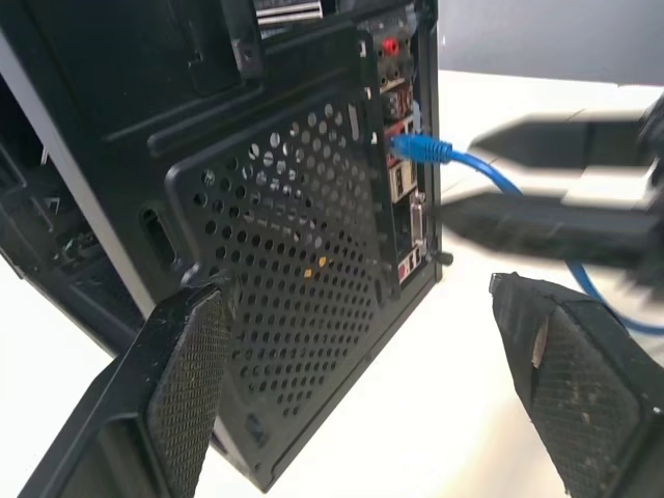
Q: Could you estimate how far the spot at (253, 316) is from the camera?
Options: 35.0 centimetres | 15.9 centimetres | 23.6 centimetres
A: 15.9 centimetres
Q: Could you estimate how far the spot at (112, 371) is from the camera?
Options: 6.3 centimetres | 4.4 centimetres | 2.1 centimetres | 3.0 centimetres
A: 6.3 centimetres
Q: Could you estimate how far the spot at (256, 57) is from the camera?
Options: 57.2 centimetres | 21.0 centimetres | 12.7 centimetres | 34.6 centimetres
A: 12.7 centimetres
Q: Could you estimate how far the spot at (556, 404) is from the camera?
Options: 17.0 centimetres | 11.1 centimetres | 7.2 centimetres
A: 7.2 centimetres
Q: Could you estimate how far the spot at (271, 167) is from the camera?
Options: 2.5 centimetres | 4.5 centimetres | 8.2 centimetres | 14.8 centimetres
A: 14.8 centimetres
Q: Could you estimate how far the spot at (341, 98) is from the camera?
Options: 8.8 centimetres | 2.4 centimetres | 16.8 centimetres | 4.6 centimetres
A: 16.8 centimetres
